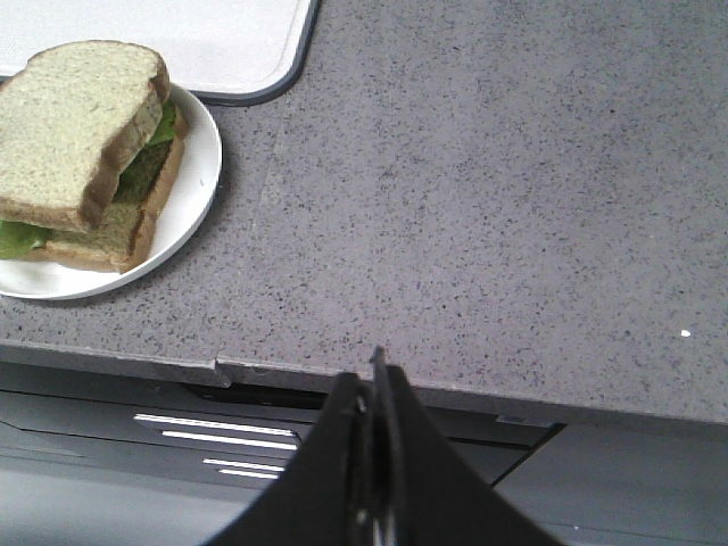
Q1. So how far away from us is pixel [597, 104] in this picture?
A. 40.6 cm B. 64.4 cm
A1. A

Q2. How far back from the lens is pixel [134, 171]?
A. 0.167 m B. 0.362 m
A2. B

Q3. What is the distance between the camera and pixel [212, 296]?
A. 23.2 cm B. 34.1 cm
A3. B

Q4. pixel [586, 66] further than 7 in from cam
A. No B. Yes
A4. B

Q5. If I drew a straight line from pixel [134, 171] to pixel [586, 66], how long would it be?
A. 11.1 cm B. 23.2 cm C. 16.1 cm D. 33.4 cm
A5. D

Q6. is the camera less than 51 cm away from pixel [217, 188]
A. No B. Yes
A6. B

